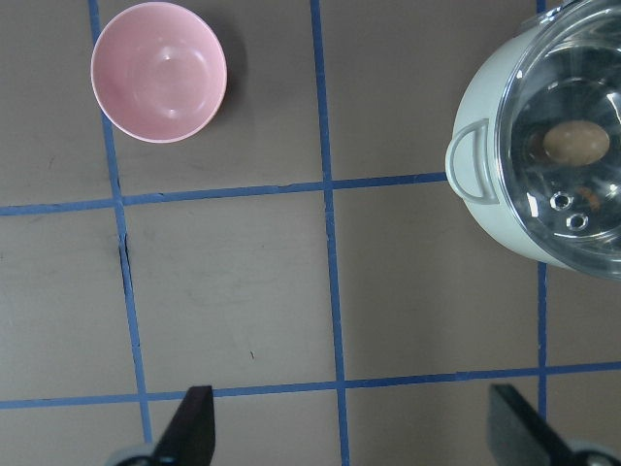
Q: Answer this for the image: pixel (165, 135) closer to the camera than pixel (498, 167)?
A: No
Q: How far away does pixel (421, 203) sit from the point where this was shot?
A: 508 millimetres
Q: Could you estimate how far pixel (606, 332) is from the camera?
A: 524 millimetres
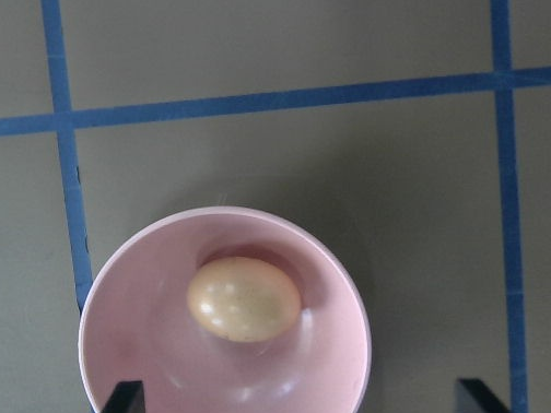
Q: Answer this for the image: pixel (510, 375) closer to the camera than pixel (147, 242)?
A: No
Q: How far away does pixel (232, 164) sit from the point where this was shot?
A: 277 millimetres
Q: Could you estimate how far pixel (297, 288) is from the camera?
A: 268 millimetres
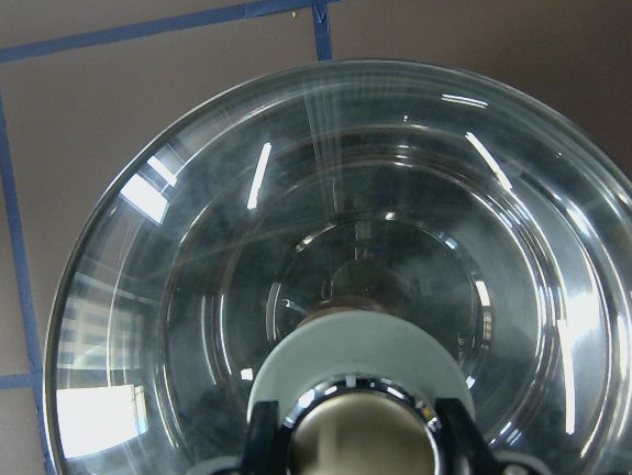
Q: Answer this for the image: pixel (631, 343) closer to the camera than pixel (287, 399)?
A: No
Q: How far away does pixel (395, 261) sit from the point where this was shot?
A: 286 millimetres
Q: Could you estimate how far pixel (1, 355) is from the camera?
A: 380 millimetres
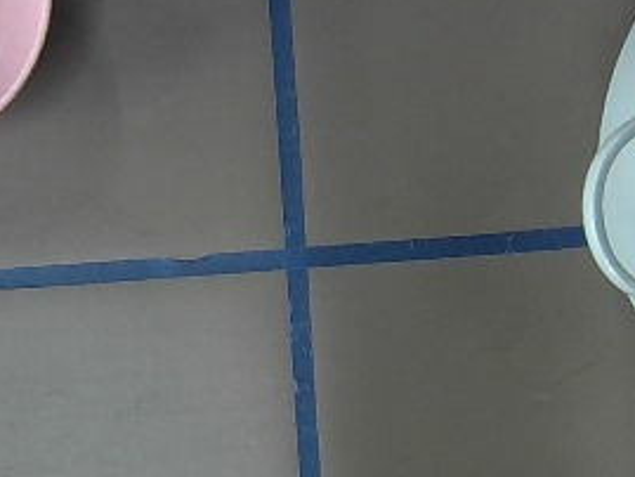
Q: How far away does pixel (133, 357) sit from the point where this was shot?
A: 507 millimetres
Q: Could you estimate how far pixel (149, 284) is from the camera?
A: 507 millimetres
